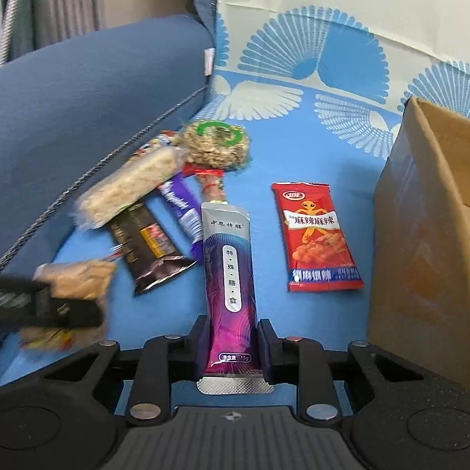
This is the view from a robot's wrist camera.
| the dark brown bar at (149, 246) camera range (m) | 0.241 |
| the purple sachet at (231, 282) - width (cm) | 2.5 |
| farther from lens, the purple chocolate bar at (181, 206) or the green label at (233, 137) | green label |
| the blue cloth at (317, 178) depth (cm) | 34.7 |
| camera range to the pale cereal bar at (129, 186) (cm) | 26.4 |
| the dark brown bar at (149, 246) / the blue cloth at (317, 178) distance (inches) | 8.7 |
